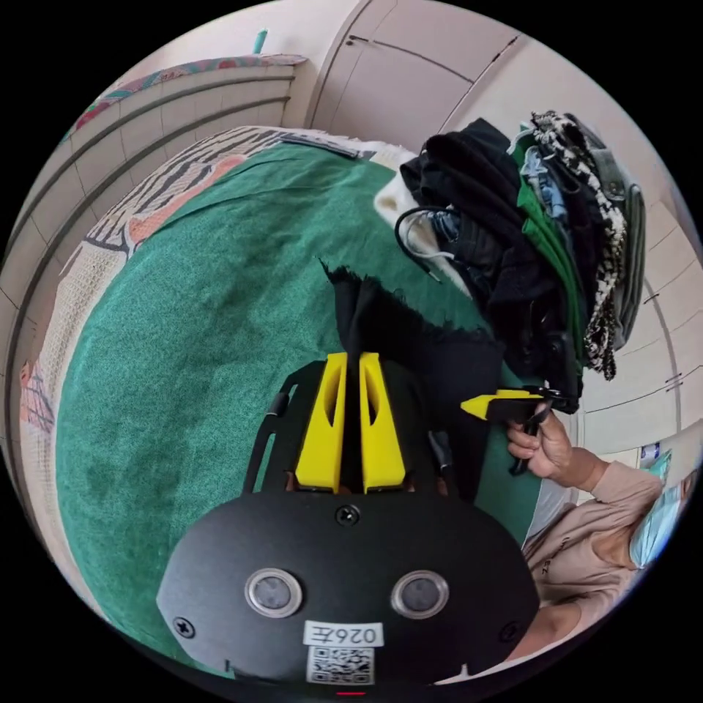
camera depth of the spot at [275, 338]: 8 inches
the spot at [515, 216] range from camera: 7 inches
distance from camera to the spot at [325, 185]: 12 inches
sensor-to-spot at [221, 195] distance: 9 inches
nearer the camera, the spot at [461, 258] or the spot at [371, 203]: the spot at [461, 258]
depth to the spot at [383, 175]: 14 inches
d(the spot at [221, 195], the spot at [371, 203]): 10 inches
